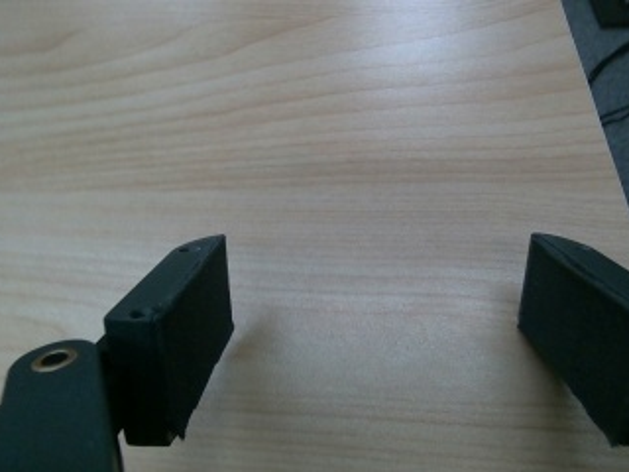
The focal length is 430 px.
Prompt: Tell me if point (339,453) is nearer to the camera than 160 millimeters. (yes/no)
Response: Yes.

Prompt: I need to know which is nearer the camera, point (490,274) or point (227,20).
Response: Point (490,274).

Prompt: how far is it point (451,28) to point (580,256)
Response: 120 millimeters.

Prompt: Please determine whether point (451,28) is closer to the camera than point (447,126). (yes/no)
Response: No.

Prompt: depth from camera for point (580,256)
Response: 74 millimeters.

Prompt: Please report the distance between the lens and point (407,93).
Response: 146 millimeters.

